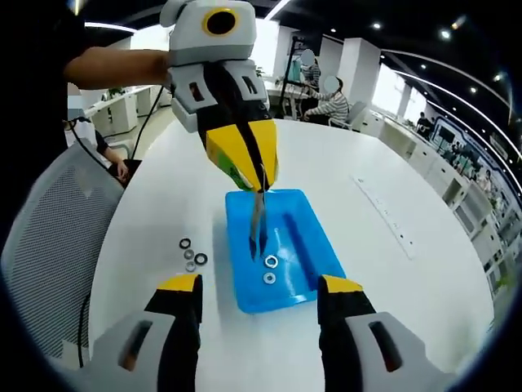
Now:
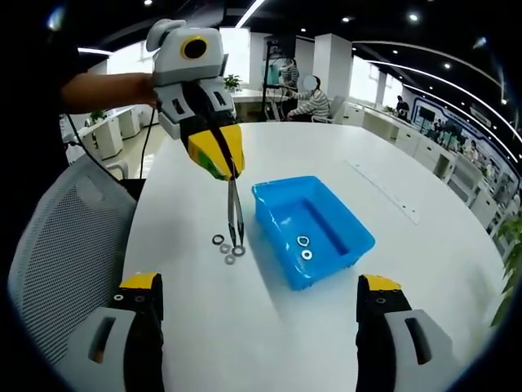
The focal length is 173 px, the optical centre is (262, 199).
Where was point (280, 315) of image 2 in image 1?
[223, 334]
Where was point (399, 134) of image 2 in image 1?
[415, 150]
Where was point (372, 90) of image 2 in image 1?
[395, 101]
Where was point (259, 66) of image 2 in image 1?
[282, 60]
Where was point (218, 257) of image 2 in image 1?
[181, 263]
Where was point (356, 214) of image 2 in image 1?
[343, 239]
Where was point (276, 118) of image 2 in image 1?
[293, 115]
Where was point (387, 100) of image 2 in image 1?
[408, 113]
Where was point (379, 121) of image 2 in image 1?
[398, 133]
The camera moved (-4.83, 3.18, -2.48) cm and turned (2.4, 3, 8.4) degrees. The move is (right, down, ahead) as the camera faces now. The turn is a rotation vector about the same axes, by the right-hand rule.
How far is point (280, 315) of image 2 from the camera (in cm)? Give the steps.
Match in image 1: (223, 334)
Lens distortion: too large to triangulate
Depth ≈ 16.5 cm
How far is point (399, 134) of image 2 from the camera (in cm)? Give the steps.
Match in image 1: (415, 150)
Lens distortion: too large to triangulate
Depth ≈ 181.1 cm
